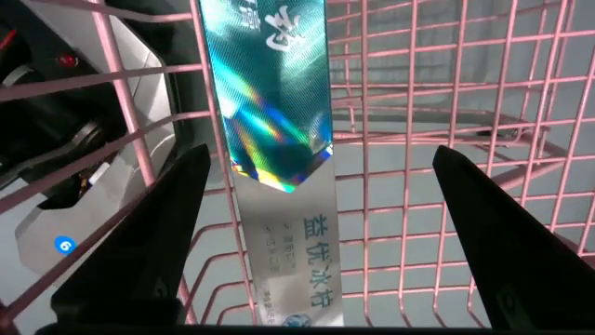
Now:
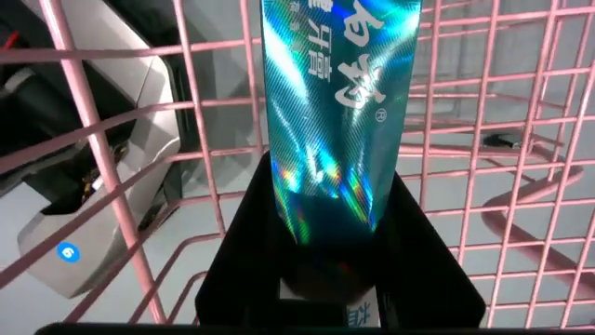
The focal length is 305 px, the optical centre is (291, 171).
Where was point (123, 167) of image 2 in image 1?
[119, 161]
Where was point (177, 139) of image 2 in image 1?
[172, 134]
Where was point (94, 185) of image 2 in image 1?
[91, 180]
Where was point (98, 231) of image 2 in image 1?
[94, 224]
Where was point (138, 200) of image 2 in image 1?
[133, 194]
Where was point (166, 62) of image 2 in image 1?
[161, 59]
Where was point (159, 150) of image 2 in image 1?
[154, 145]
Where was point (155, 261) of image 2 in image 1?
hidden
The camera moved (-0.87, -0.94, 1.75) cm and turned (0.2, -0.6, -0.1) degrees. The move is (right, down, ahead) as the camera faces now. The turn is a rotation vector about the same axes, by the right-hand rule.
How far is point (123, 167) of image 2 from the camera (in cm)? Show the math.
In image 1: (119, 161)
Lens distortion: small
Without the rotation = (119, 161) rotated by (-0.2, 0.6, 0.1) degrees = (123, 162)
Disparity in y = 162 − 167 = -5 px, too small to triangulate
Depth ≈ 58.3 cm
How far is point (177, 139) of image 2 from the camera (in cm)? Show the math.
In image 1: (172, 134)
Lens distortion: small
Without the rotation = (172, 134) rotated by (-0.2, 0.6, 0.1) degrees = (176, 135)
Disparity in y = 135 − 139 = -4 px, too small to triangulate
Depth ≈ 56.3 cm
